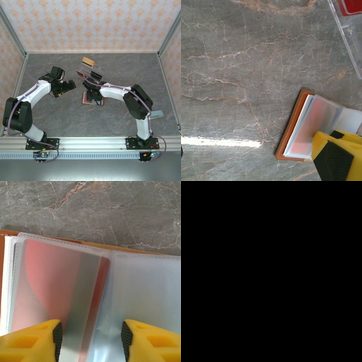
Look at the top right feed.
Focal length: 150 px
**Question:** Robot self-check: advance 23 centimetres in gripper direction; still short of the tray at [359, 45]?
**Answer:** nope

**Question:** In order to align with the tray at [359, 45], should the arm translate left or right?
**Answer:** right

